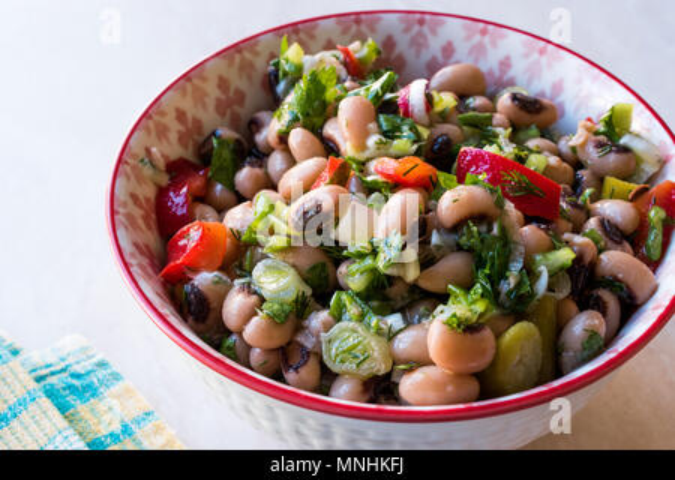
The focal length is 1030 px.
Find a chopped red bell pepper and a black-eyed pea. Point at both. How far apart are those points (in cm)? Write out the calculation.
Chopped red bell pepper: at (512, 182), depth ≈ 18.3 cm
Black-eyed pea: at (437, 387), depth ≈ 16.3 cm
Gap in the image plane ≈ 3.7 cm
Depth gap = 18.3 − 16.3 = 2.0 cm
Straight-line distance = √(gap in the image plane² + depth gap²) = √(3.7² + 2.0²) = 4.2 cm
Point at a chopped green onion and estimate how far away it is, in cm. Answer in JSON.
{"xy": [654, 233], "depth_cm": 18.8}
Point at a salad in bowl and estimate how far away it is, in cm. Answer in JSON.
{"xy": [408, 230], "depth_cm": 17.0}
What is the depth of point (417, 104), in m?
0.196
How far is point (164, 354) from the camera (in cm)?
21.1
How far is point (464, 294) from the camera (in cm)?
16.8
